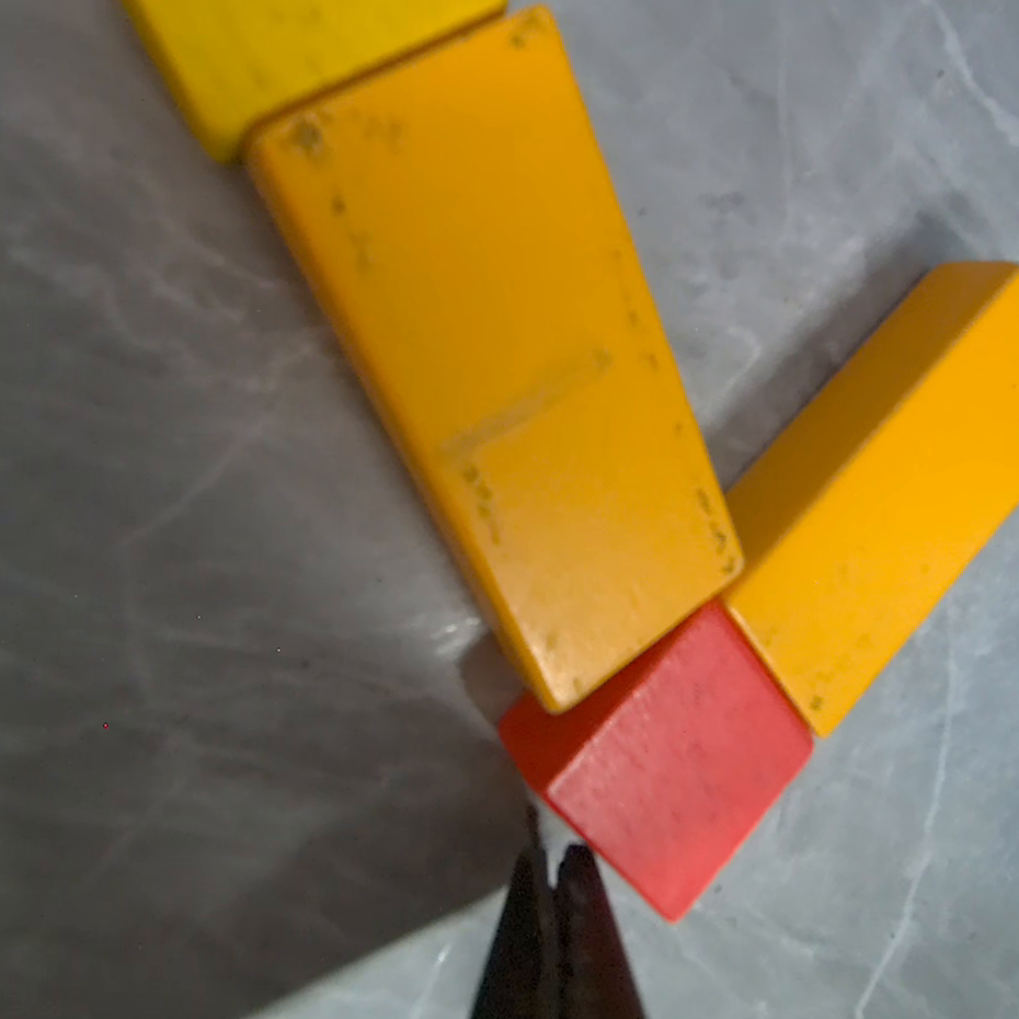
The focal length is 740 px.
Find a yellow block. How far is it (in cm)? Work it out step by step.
Location: (434, 182)
Edge pixels: (390, 69), (647, 646)
Size in pixels = sqrt((647 - 390)**2 + (646 - 69)**2) = 632 px
Real size ~ 6.2 cm
Distance from the camera = focal length * real size / size in pixels = 740 * 6.2 / 632 = 7.3 cm
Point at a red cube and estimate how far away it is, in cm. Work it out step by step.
Location: (667, 762)
Edge pixels: (577, 830), (757, 656)
Size in pixels = sqrt((757 - 577)**2 + (830 - 656)**2) = 250 px
Real size ~ 3.0 cm
Distance from the camera = focal length * real size / size in pixels = 740 * 3.0 / 250 = 8.9 cm
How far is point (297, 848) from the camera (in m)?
0.089
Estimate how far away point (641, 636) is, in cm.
8.7
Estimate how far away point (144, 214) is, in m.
0.069
